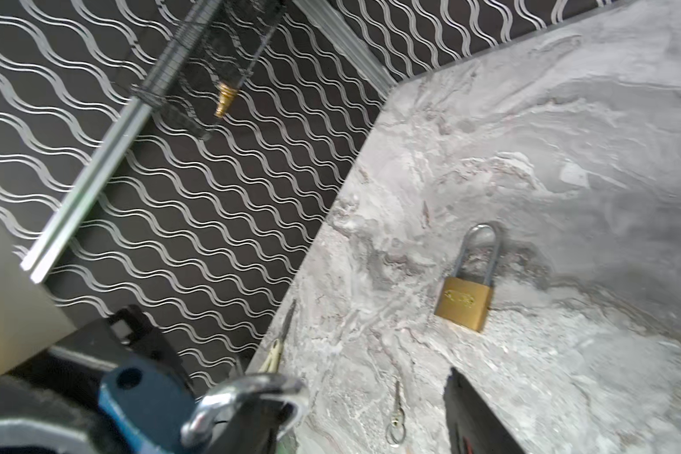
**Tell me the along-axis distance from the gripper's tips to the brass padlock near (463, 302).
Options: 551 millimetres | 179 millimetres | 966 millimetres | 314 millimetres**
179 millimetres

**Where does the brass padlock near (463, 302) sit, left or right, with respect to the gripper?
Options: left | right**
right

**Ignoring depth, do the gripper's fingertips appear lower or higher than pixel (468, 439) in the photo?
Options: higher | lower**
higher

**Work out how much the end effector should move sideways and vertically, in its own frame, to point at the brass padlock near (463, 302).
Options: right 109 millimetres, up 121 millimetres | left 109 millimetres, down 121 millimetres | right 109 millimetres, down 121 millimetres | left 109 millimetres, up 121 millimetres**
right 109 millimetres, down 121 millimetres

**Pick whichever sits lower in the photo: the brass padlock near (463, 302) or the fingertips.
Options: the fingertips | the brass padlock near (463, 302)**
the fingertips

